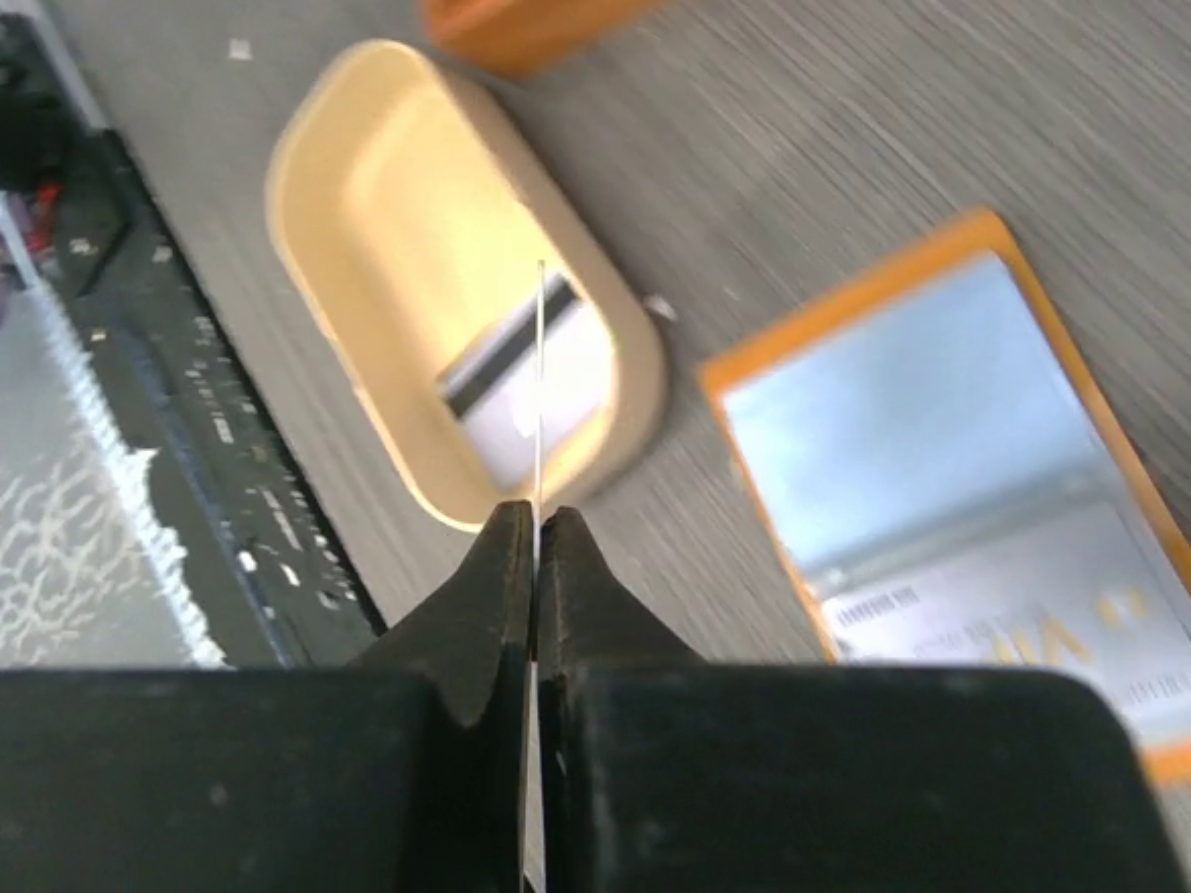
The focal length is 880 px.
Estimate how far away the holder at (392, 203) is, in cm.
34.4
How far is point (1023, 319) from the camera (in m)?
0.236
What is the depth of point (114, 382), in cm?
51.0
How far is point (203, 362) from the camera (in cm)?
46.6
